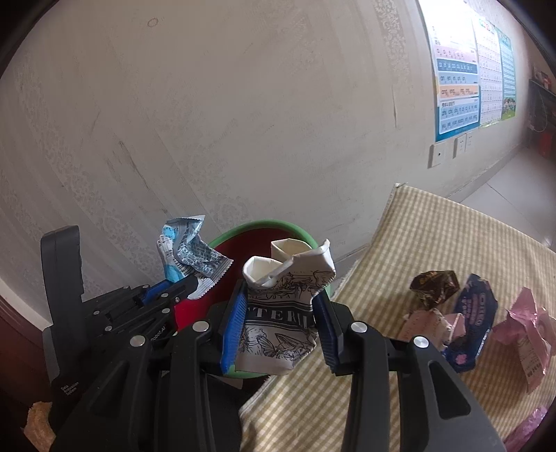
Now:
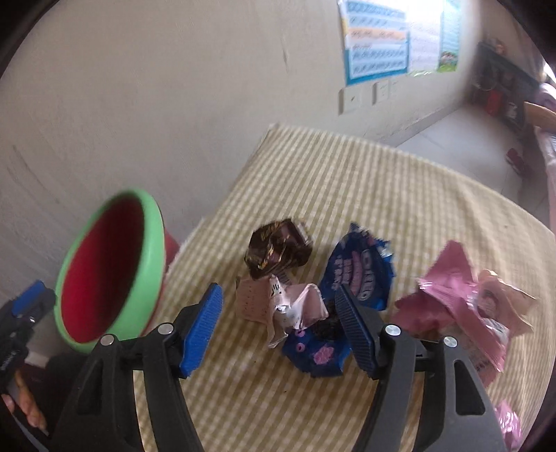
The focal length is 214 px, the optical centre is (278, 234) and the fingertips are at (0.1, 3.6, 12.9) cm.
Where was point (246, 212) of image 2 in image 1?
[396, 260]
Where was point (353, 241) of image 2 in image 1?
[474, 287]
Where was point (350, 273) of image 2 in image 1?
[470, 308]
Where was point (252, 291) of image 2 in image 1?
[418, 319]
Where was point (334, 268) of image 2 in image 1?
[462, 305]
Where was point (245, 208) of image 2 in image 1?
[394, 256]
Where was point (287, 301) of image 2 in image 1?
[449, 324]
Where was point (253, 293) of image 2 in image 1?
[418, 321]
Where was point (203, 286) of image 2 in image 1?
[366, 317]
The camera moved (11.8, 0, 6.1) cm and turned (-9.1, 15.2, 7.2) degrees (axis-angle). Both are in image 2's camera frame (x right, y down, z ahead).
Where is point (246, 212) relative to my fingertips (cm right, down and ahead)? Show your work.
In image 1: (396, 260)
Lens distortion: too large to triangulate
Estimated depth ≈ 22.2 cm
Right of the camera = (x - centre x) × depth / focal length = (246 - 278) × 22.2 / 214 = -3.3 cm
Down from the camera = (y - centre y) × depth / focal length = (212 - 234) × 22.2 / 214 = -2.3 cm
Offset = (right, down, depth) - fingertips = (-3.3, -2.3, 22.2) - (0.1, 3.6, 12.9) = (-3.4, -5.9, 9.3) cm
Between the fingers? no
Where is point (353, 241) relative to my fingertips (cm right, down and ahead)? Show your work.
In image 1: (474, 287)
Lens distortion: too large to triangulate
Estimated depth ≈ 13.8 cm
Right of the camera ≈ 5.1 cm
Down from the camera ≈ 0.5 cm
Offset = (right, down, depth) - fingertips = (5.1, 0.5, 13.8) - (0.1, 3.6, 12.9) = (5.0, -3.1, 0.9) cm
Between the fingers? no
